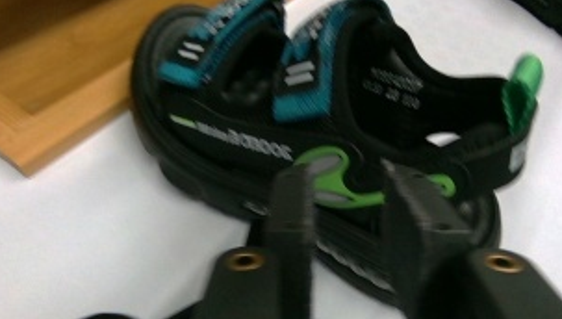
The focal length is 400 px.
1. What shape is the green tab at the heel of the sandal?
A loop with a rounded end
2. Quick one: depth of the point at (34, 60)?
About 23 centimeters.
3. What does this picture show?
A black sandal with teal straps and green accents sits on a white surface beside a wooden object, with the dark jaws of a gripper in front of it.
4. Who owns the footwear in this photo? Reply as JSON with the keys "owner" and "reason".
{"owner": null, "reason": "The photo doesn't show who owns the footwear."}
